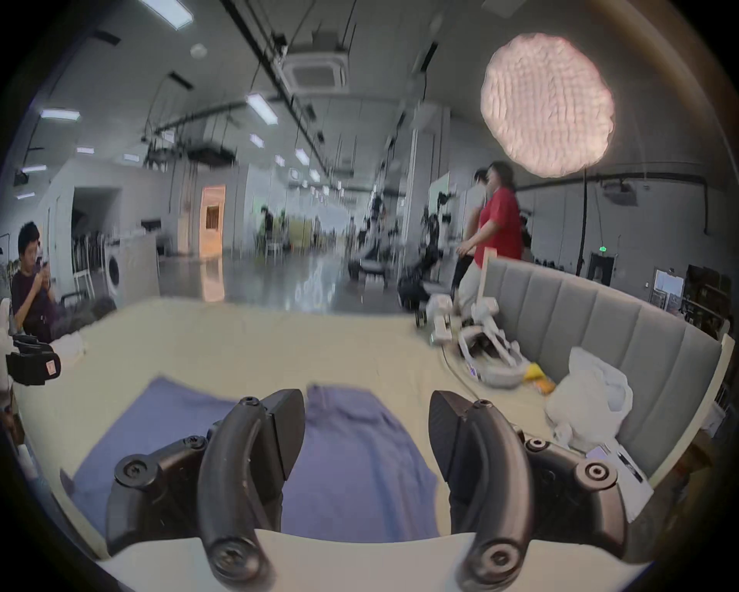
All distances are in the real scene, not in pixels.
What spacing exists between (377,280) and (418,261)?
1.026 metres

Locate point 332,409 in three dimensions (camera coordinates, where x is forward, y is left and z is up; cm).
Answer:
(42.7, 8.0, -24.2)

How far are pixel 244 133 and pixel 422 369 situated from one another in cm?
809.8

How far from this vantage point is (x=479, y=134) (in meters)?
5.239

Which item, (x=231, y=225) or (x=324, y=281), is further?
(x=231, y=225)

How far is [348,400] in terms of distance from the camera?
46.4 cm

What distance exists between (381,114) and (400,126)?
709 mm

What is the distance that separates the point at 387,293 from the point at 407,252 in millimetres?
1357

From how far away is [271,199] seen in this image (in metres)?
6.205

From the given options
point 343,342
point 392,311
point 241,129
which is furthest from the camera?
point 241,129

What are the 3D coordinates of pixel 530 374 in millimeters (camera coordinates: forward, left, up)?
(567, -533, -258)

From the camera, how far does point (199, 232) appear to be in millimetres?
5623

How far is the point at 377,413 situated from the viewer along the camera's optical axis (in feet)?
1.492

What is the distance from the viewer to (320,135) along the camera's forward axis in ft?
19.393

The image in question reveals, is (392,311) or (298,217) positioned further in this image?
(298,217)

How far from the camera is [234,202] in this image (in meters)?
5.645

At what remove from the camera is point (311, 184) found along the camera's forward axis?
640.1 cm

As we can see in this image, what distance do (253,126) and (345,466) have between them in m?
7.862

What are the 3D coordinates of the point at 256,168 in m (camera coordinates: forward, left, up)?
(5.678, 3.662, 4.139)

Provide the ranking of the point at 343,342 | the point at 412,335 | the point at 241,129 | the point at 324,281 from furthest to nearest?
the point at 241,129, the point at 324,281, the point at 412,335, the point at 343,342

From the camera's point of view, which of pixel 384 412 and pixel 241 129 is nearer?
pixel 384 412

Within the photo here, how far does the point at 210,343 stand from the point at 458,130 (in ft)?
25.602

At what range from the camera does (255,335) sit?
72.9cm
